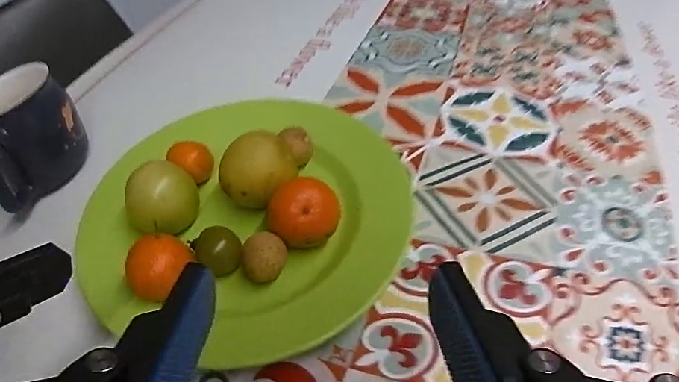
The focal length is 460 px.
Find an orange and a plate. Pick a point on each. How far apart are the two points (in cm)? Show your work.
Orange: at (304, 207), depth ~ 25.4 cm
Plate: at (324, 288), depth ~ 23.9 cm
Difference across the image ~ 4.3 cm
Depth difference = 25.4 - 23.9 = 1.5 cm
Total distance = sqrt(difference across the image**2 + depth difference**2) = sqrt(4.3**2 + 1.5**2) = 4.6 cm
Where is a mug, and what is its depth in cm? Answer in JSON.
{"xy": [35, 136], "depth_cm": 30.5}
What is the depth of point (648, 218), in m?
0.26
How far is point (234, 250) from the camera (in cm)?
25.3
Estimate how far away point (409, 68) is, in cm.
42.4
